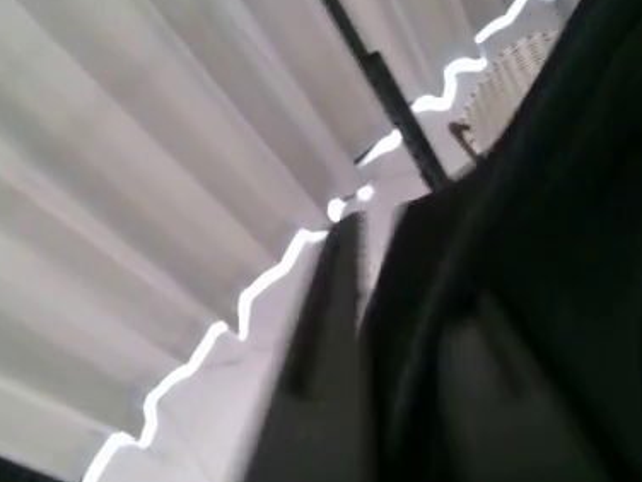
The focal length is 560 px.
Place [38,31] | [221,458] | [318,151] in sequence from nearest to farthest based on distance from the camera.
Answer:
[38,31]
[221,458]
[318,151]

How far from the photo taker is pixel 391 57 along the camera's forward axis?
172.3cm

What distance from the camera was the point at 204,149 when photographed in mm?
1473

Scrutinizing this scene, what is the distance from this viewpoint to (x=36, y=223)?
1.296 m

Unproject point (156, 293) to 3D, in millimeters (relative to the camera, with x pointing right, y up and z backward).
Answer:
(-450, -143, -1542)

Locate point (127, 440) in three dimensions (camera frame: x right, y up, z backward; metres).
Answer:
(-0.552, -0.569, -1.599)

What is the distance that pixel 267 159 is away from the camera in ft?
5.100

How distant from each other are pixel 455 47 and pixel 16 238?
1.447 m

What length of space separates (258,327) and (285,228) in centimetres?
31.4

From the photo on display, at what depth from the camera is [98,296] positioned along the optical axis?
1.450 meters

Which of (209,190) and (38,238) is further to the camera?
(209,190)

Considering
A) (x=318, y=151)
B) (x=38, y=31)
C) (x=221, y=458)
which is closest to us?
(x=38, y=31)

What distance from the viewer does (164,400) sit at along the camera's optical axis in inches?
64.86

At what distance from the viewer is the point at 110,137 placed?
4.342 feet

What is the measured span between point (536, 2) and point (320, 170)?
3.373 feet

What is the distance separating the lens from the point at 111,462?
1.601 meters

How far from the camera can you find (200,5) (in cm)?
131.8

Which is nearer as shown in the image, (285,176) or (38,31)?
(38,31)

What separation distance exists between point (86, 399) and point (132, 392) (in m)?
0.137

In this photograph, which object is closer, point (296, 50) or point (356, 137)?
point (296, 50)

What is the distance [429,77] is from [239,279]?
907mm

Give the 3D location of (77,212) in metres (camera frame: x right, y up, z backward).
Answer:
(-0.578, 0.067, -1.339)

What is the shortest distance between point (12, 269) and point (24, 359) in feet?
0.794
